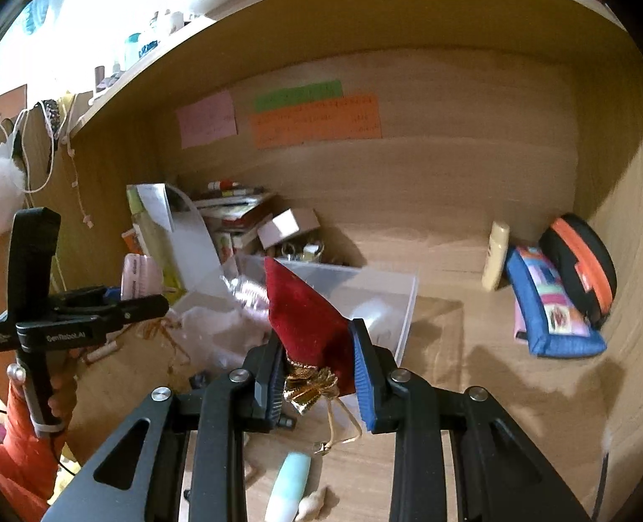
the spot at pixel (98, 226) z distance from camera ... 350 mm
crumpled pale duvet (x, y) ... Crumpled pale duvet not visible
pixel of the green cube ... Green cube not found
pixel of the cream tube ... (497, 255)
